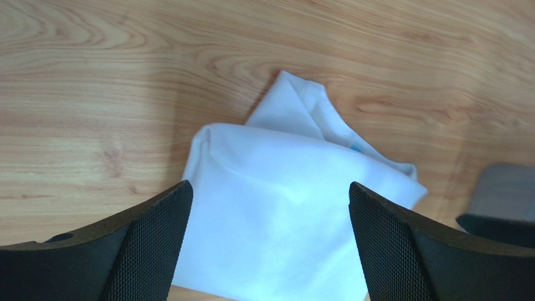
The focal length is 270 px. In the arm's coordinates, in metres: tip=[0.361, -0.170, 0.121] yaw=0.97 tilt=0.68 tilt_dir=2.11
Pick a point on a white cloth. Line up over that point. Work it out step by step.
White cloth: pixel (273, 167)
Where the gripper would land: (236, 148)
Gap right in the image ≈ 0.033 m
Gap up in the image ≈ -0.020 m
Image right, in the arm's axes = (cos(yaw), sin(yaw)) = (cos(0.97), sin(0.97)) = (0.565, 0.825)
Image up, in the arm's axes = (-sin(yaw), cos(yaw)) = (-0.825, 0.565)
Move = gap right × image right + gap up × image up = 0.033 × (0.565, 0.825) + (-0.020) × (-0.825, 0.565) = (0.035, 0.016) m
New position = tip + move = (0.361, -0.170) + (0.035, 0.016) = (0.396, -0.154) m
Distance to move = √(0.035² + 0.016²) = 0.038 m
Already lined up (within 0.02 m)? 0.038 ≥ 0.02, so no
